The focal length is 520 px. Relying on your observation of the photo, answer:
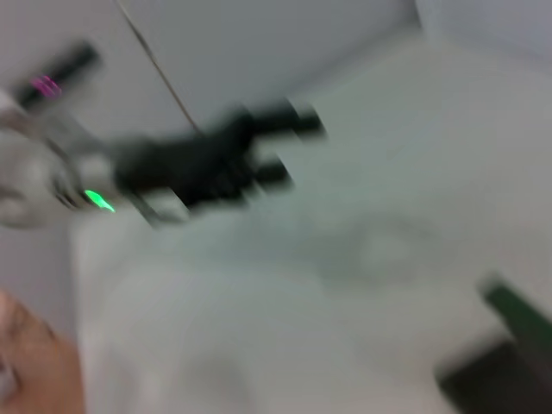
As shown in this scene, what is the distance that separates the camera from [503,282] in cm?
38.2

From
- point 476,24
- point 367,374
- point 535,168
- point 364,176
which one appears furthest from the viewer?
point 476,24

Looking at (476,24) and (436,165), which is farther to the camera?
(476,24)

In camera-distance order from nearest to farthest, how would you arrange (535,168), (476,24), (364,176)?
1. (535,168)
2. (364,176)
3. (476,24)

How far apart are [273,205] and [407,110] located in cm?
18.4

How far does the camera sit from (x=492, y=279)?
0.39 m

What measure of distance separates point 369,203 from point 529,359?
20.9 centimetres

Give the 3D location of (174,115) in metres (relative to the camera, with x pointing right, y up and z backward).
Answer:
(-0.153, 0.134, -0.748)

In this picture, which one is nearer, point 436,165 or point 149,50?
point 436,165

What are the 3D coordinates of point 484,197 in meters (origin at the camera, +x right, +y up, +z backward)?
(0.172, 0.009, -0.447)

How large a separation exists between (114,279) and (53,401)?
1130 millimetres

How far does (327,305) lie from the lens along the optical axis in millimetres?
431

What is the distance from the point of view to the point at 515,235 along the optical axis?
408 mm

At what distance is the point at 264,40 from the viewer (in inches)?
29.20

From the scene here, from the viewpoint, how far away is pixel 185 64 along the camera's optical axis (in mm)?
715

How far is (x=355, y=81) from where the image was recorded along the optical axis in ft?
2.19

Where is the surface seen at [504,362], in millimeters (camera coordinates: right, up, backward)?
(141, -97, -334)

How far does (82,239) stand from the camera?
25.61 inches

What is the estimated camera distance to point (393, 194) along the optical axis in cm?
49.4

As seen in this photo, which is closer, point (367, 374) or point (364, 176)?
point (367, 374)

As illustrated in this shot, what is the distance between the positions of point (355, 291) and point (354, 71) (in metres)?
0.36

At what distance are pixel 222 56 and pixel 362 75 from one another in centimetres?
20.0

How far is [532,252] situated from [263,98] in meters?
0.44
